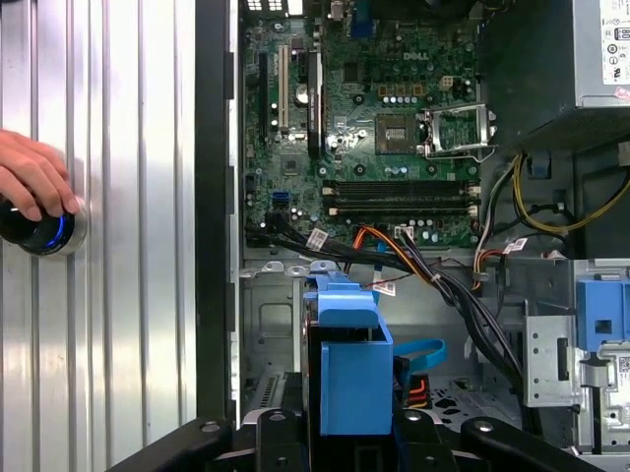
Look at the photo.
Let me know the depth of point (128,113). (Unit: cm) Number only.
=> 42.9
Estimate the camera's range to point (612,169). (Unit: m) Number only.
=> 0.361
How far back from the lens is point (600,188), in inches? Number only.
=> 14.9
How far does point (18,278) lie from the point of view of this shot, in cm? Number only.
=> 42.2
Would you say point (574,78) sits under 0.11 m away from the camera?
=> no
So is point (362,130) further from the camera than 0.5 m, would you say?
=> no
